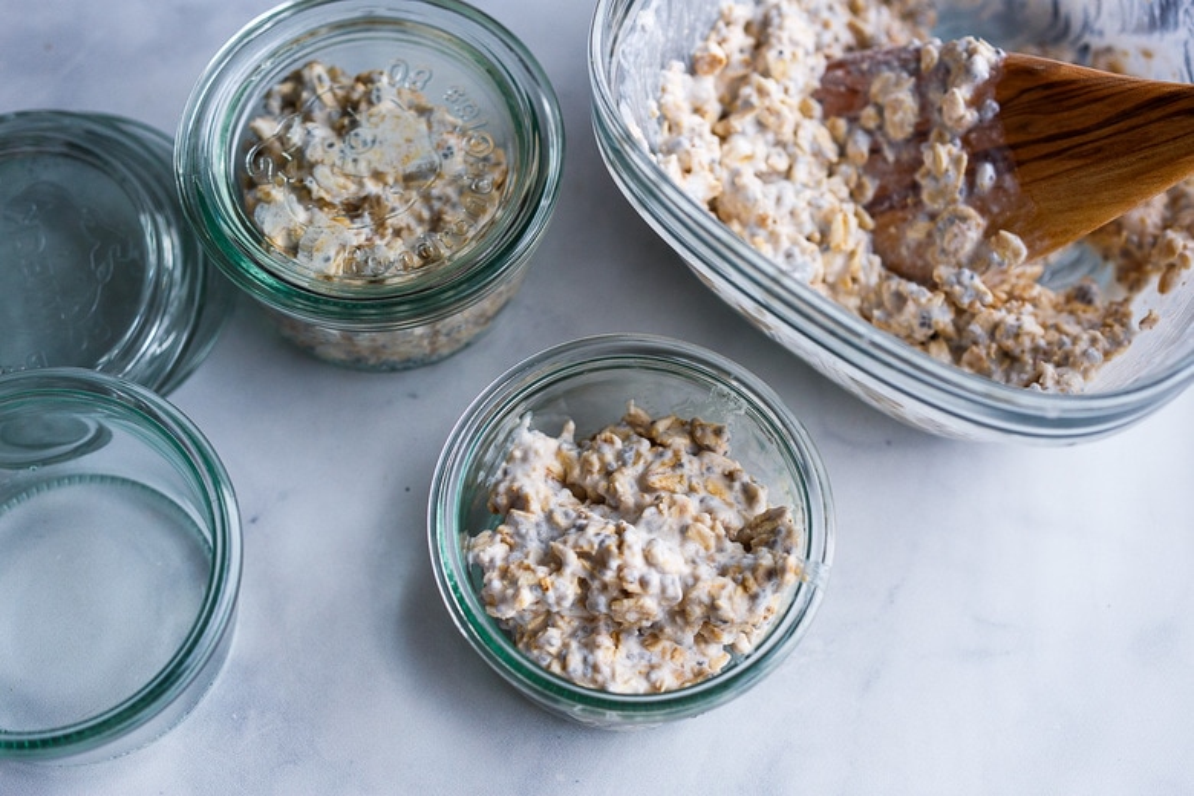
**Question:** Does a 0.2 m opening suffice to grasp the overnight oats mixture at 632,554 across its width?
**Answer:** yes

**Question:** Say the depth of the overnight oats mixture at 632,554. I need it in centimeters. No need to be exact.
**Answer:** about 47 cm

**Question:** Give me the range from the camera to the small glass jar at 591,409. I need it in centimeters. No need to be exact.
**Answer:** about 53 cm

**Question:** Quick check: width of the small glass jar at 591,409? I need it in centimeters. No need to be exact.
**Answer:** about 11 cm

